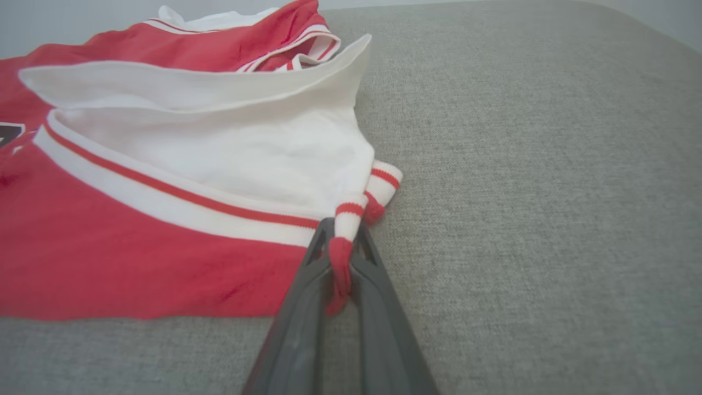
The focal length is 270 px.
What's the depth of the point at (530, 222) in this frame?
About 4.0 in
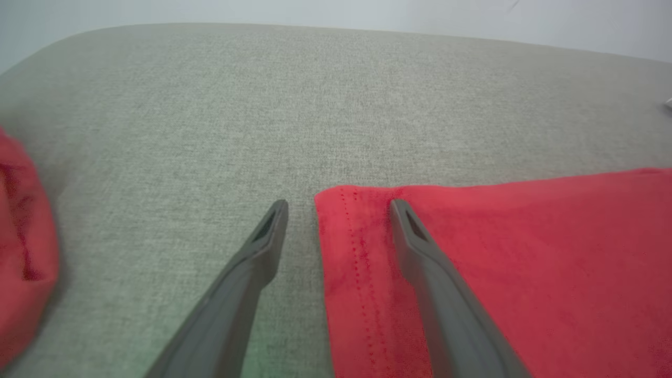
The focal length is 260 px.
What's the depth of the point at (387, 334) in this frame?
About 3.4 in
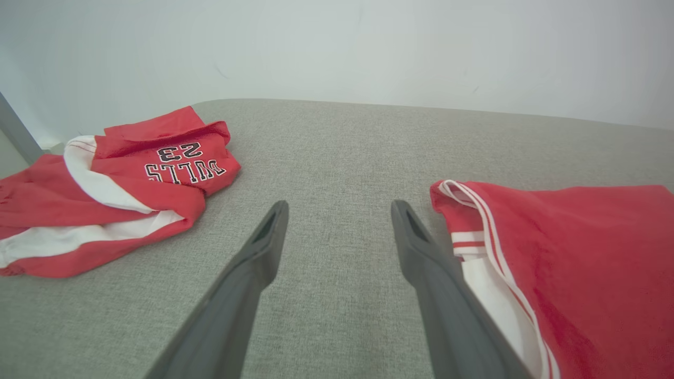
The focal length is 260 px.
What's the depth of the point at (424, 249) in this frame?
About 3.0 in
